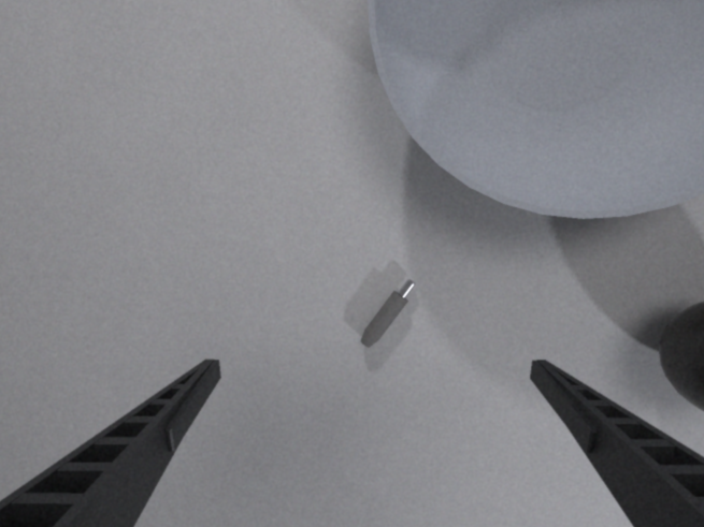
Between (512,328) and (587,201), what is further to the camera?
(512,328)

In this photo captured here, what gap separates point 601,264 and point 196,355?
9.90 inches

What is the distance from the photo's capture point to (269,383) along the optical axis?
25.2 centimetres

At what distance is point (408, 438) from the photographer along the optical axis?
0.781ft

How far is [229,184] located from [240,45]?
8.3 centimetres

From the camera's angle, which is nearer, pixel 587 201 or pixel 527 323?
pixel 587 201

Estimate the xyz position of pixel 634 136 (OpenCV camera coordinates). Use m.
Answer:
(0.140, -0.063, 0.191)

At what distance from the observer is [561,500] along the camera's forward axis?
0.225 meters

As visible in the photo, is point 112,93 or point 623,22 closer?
point 623,22

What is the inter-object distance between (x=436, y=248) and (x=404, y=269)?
2.2cm

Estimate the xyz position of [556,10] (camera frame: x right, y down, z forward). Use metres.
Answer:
(0.105, -0.131, 0.198)

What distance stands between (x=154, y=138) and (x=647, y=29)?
28.3 centimetres

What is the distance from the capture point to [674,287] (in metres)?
0.204

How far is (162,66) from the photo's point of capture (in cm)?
24.5

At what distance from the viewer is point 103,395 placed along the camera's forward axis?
10.85 inches

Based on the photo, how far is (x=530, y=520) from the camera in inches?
9.02

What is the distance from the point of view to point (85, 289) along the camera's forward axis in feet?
0.886

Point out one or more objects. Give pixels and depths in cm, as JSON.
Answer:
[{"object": "plug", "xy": [386, 315], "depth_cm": 22.3}, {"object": "bowl", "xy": [568, 83], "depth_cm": 20.1}]
